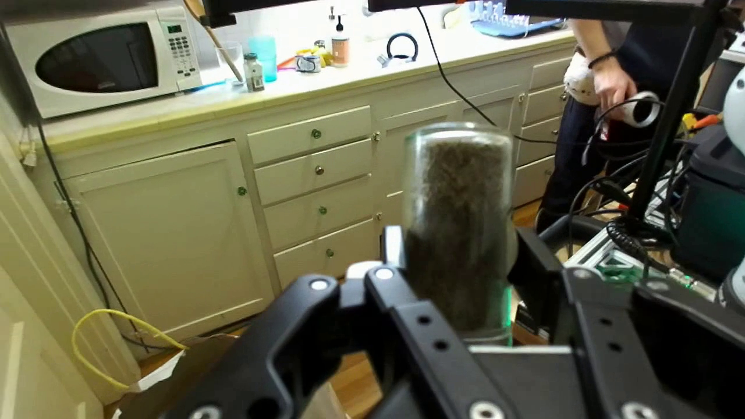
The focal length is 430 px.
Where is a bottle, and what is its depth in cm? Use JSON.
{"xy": [460, 197], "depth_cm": 15.4}
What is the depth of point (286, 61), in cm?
163.4
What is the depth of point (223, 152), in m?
1.369
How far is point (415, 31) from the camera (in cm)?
190.4
